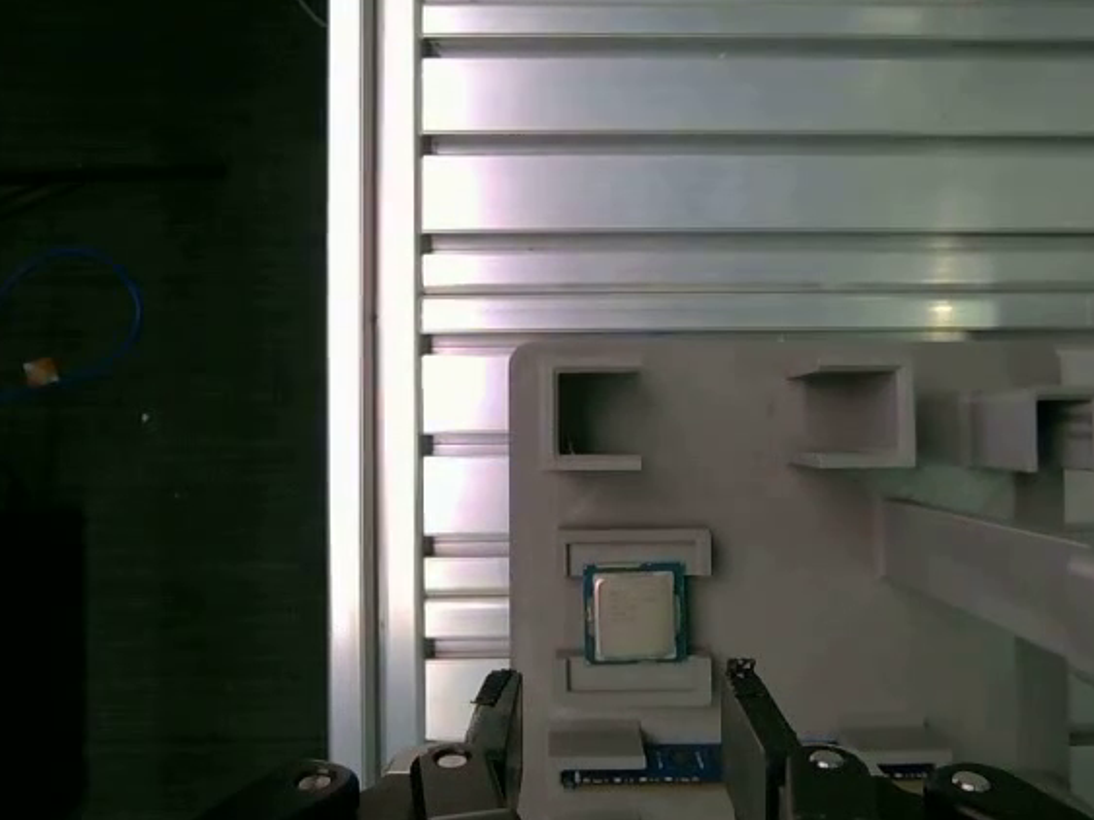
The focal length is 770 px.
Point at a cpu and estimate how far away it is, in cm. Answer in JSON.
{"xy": [634, 615], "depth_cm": 28.1}
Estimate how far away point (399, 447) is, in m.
0.302
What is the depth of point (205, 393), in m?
1.144
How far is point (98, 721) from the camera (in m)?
1.118
